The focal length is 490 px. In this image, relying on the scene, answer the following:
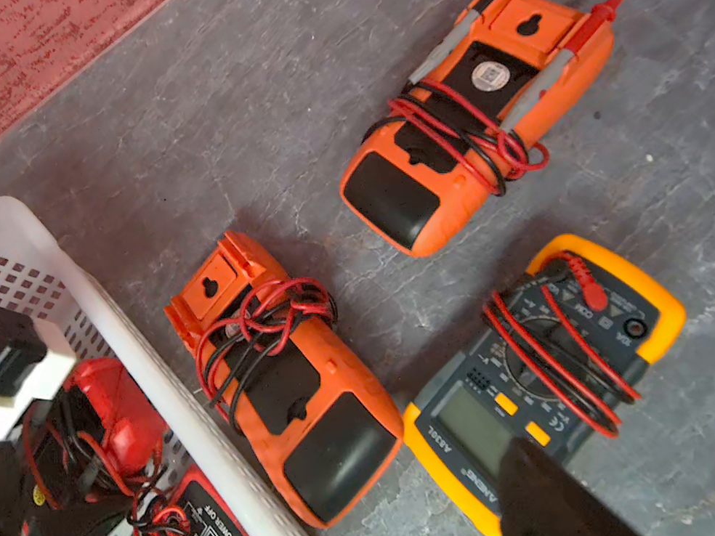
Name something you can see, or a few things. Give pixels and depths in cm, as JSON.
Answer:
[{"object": "white perforated basket", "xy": [22, 214], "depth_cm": 30.1}]

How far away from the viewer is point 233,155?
1.280 feet

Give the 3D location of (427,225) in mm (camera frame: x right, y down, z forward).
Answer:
(37, -24, 294)

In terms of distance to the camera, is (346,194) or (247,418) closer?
(247,418)

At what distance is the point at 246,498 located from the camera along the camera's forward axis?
8.85 inches

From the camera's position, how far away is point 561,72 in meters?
0.291

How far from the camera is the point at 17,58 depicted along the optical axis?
17.08 inches

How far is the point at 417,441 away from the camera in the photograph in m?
0.294

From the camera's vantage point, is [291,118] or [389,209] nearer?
[389,209]

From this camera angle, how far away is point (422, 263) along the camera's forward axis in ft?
1.116

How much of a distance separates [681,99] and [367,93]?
0.186 metres

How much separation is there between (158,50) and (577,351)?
410 mm

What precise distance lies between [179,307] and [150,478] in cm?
10.2

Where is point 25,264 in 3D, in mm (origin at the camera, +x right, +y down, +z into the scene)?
(-267, 0, 352)

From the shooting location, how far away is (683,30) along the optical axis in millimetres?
325

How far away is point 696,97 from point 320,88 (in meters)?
0.232

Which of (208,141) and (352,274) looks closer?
(352,274)

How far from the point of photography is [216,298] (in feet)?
1.070
